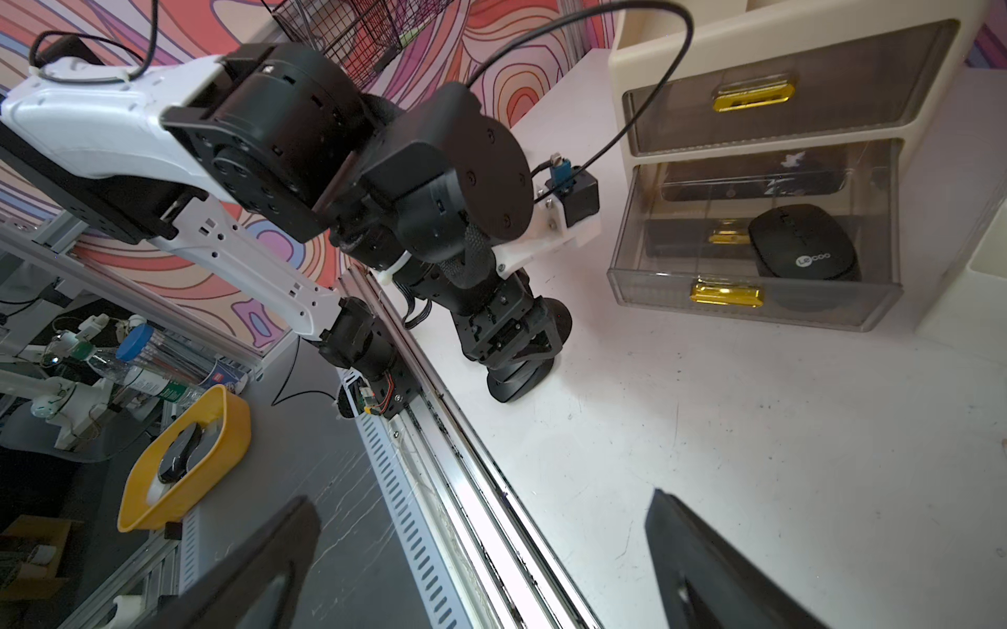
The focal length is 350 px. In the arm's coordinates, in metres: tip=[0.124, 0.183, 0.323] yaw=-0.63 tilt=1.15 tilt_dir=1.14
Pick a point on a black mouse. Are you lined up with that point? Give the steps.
Black mouse: at (802, 243)
Where the gripper would land, going straight down: (628, 575)
Offset right in the picture ≈ 0.203 m
Offset up in the picture ≈ 0.209 m
Picture right, in the arm's axes = (cos(yaw), sin(yaw)) = (cos(-0.63), sin(-0.63)) = (0.808, -0.589)
Picture up, in the arm's axes = (-sin(yaw), cos(yaw)) = (0.589, 0.808)
Move = offset right · picture right + offset up · picture up = 0.203 · (0.808, -0.589) + 0.209 · (0.589, 0.808) = (0.287, 0.049) m
New position = tip + move = (0.124, 0.183) + (0.287, 0.049) = (0.411, 0.232) m
Length of the move = √(0.287² + 0.049²) = 0.291 m
Lined up (within 0.02 m)? 0.291 ≥ 0.02, so no
